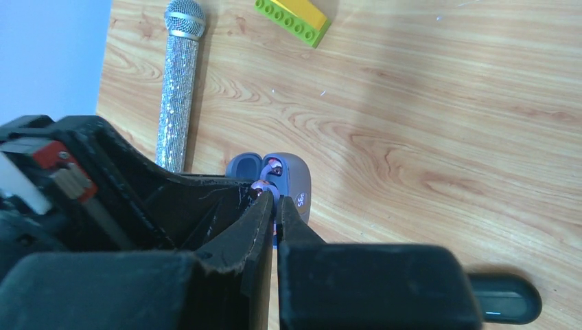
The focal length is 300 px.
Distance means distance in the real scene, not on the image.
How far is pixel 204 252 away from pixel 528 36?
0.29 meters

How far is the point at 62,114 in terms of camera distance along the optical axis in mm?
544

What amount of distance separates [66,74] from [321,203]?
0.52m

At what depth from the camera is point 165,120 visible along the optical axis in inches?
15.39

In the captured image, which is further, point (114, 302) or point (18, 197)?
point (18, 197)

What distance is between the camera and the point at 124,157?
10.0cm

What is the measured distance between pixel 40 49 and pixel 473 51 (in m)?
0.62

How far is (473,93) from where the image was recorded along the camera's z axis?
254 mm

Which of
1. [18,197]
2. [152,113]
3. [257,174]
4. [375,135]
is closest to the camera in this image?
[18,197]

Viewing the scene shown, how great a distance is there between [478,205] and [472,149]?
4.9 centimetres

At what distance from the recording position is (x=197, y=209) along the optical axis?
147mm

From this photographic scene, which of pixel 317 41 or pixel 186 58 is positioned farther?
pixel 186 58

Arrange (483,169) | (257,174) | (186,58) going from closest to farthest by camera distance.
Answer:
1. (257,174)
2. (483,169)
3. (186,58)

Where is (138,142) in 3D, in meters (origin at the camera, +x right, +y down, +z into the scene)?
(-0.246, -0.034, 0.481)

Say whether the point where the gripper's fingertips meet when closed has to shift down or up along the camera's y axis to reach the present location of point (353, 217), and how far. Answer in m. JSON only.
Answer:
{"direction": "down", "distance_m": 0.039}

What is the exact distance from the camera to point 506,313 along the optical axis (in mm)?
232

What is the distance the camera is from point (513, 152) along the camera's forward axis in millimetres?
243

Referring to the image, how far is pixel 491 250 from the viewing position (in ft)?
0.83

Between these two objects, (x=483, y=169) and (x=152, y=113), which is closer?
(x=483, y=169)

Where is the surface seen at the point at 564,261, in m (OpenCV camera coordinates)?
(0.219, 0.078, 0.231)

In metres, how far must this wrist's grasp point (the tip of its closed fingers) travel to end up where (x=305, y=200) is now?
0.05

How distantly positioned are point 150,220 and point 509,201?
27.5cm

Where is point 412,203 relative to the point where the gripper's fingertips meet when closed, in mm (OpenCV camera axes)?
(126, 21, 134)

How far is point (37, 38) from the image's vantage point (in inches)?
18.77

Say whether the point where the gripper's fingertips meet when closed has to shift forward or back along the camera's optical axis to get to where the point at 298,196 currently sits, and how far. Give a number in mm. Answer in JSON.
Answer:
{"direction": "forward", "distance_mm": 43}

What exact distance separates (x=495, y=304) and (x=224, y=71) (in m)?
0.38

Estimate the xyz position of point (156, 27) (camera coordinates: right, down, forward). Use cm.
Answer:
(-20.1, -20.7, 44.5)
